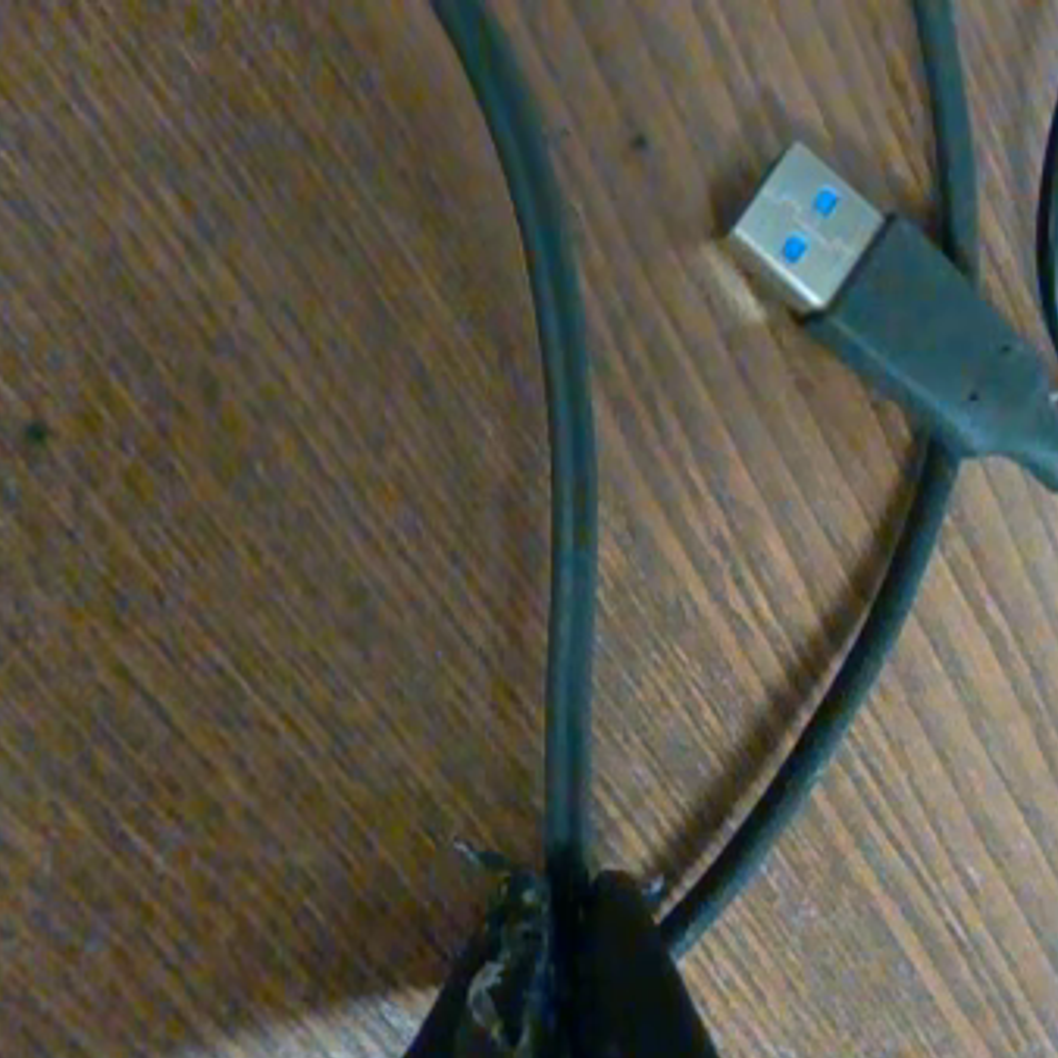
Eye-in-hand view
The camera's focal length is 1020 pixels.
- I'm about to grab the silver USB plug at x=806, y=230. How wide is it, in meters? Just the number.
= 0.013
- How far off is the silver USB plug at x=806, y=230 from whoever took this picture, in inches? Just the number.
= 4.1
